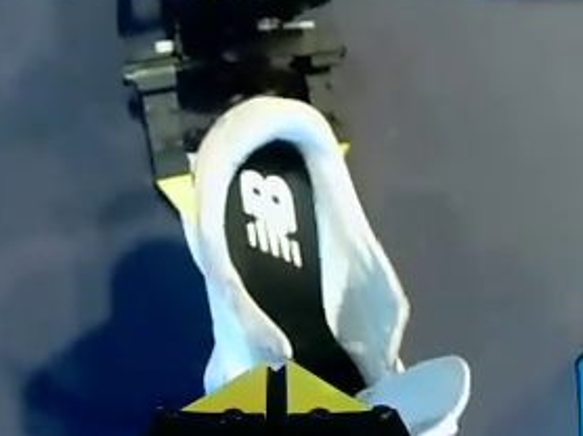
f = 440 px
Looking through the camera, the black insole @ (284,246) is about twenty-seven centimetres away.
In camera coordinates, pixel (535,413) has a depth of thirty-seven centimetres.
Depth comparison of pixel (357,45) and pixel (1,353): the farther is pixel (357,45).
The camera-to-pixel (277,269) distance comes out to twenty-seven centimetres.
